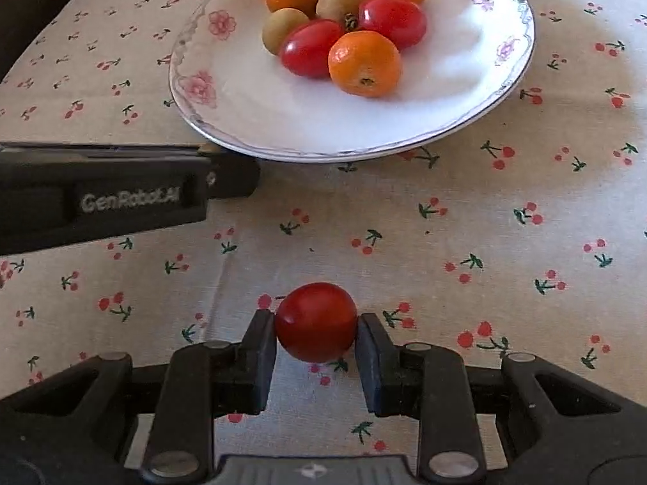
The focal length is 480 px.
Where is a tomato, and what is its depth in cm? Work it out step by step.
Pixel: (316, 322)
Edge pixels: (317, 282), (317, 363)
Size in pixels = 363 − 282 = 81 px
Physical size ≈ 2.4 cm
Distance from the camera = focal length × physical size ÷ size in pixels = 480 × 2.4 ÷ 81 = 14.2 cm
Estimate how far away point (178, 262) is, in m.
0.209
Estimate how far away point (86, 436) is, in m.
0.058
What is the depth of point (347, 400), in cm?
16.5
